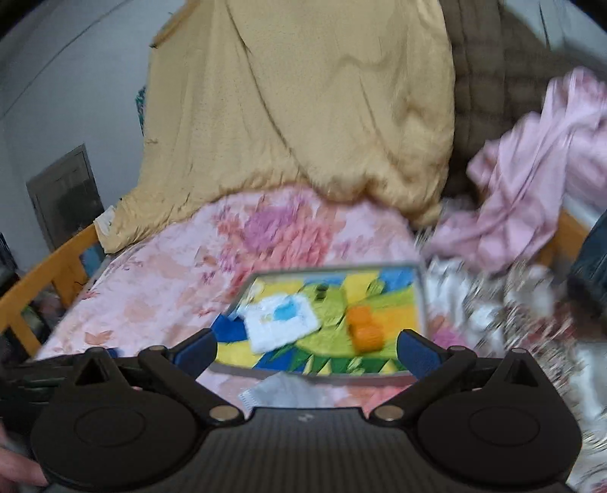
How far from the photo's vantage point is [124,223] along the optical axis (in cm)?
75.9

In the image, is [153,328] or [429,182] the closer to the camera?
[153,328]

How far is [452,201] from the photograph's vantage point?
69.4cm

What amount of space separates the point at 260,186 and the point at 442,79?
0.57 metres

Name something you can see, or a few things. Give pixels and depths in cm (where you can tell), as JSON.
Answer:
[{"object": "wooden bed rail", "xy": [57, 266]}, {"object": "cloth", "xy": [281, 322], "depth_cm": 47.6}, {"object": "orange block", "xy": [364, 330], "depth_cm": 39.3}, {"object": "tray", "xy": [326, 374], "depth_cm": 39.1}]

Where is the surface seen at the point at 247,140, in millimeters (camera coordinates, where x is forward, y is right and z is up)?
(807, -186, 388)

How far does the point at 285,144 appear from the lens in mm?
789

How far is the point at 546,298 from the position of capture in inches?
11.48

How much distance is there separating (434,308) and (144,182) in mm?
1080

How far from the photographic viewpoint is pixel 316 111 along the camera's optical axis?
0.79 metres

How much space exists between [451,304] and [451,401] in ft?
1.44

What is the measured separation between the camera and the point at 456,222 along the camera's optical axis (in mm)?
524

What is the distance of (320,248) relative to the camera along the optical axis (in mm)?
654

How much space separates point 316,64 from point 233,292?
79.0 cm

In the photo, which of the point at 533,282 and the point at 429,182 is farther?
the point at 429,182

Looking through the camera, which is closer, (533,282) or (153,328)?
(533,282)

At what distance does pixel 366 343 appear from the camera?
38.6cm

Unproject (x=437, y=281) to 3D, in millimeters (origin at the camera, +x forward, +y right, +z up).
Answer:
(489, 245, -33)
